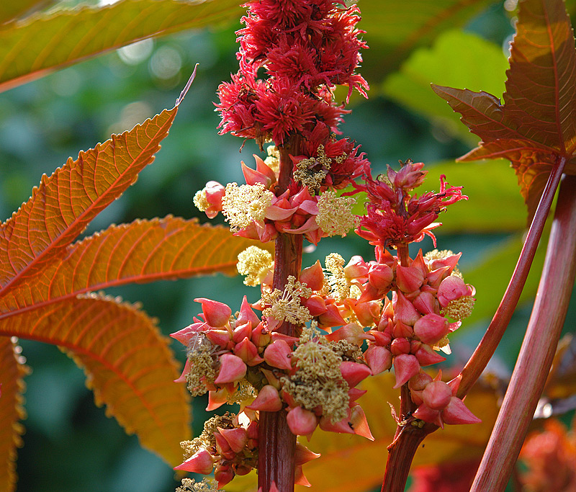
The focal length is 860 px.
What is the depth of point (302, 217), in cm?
26.4
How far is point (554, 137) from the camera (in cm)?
29.1
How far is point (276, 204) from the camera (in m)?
0.265
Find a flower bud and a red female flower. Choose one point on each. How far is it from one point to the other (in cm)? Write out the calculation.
Flower bud: at (458, 413), depth ≈ 26.1 cm
Red female flower: at (402, 207), depth ≈ 27.4 cm
Difference across the image ≈ 6.5 cm
Depth difference = 27.4 - 26.1 = 1.3 cm
Total distance = √(difference across the image² + depth difference²) = √(6.5² + 1.3²) = 6.6 cm
